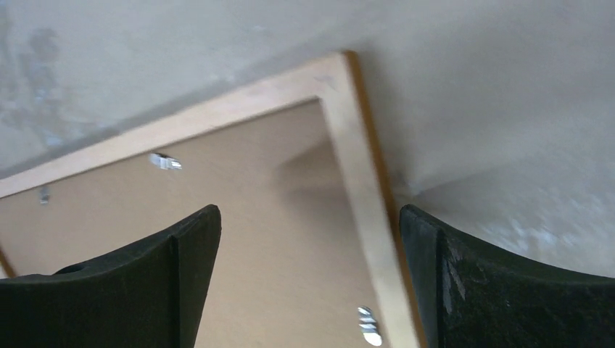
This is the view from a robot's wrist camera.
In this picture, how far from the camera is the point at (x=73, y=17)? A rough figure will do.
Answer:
20 centimetres
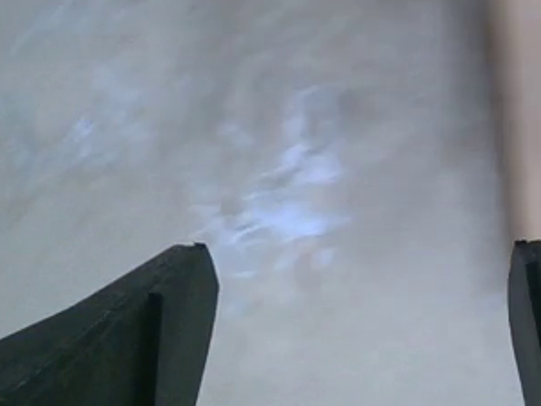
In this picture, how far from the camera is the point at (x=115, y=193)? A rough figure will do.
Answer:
23 centimetres
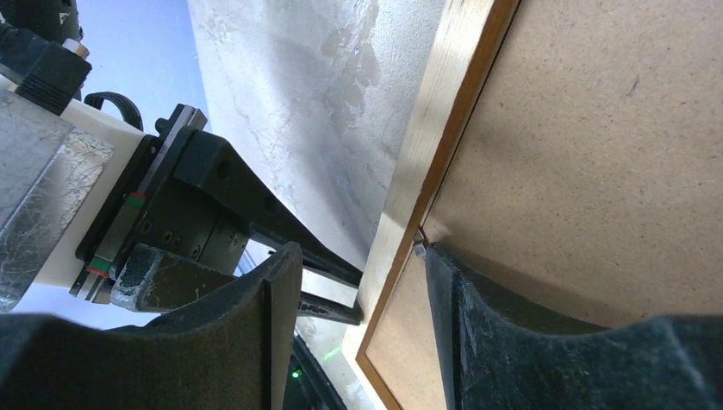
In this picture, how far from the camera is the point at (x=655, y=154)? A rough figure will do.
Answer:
8 centimetres
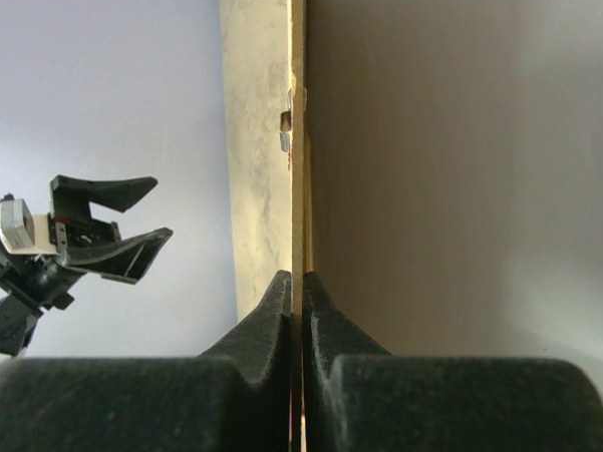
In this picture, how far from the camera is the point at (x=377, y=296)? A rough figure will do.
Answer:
31 centimetres
